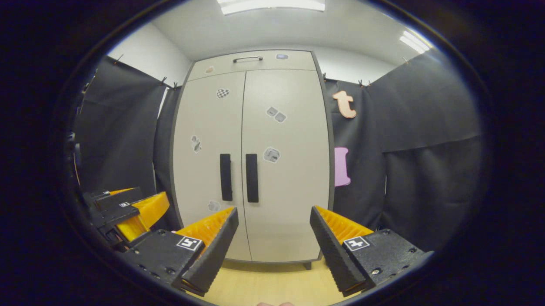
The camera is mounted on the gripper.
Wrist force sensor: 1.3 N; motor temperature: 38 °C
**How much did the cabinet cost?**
I can't tell its price from the photo.

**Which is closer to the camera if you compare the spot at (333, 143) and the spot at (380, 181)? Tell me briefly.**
Closer: the spot at (333, 143)

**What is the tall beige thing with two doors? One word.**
Cabinet

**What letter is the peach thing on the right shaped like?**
It is shaped like a lowercase letter t.

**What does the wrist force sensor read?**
1.3 N

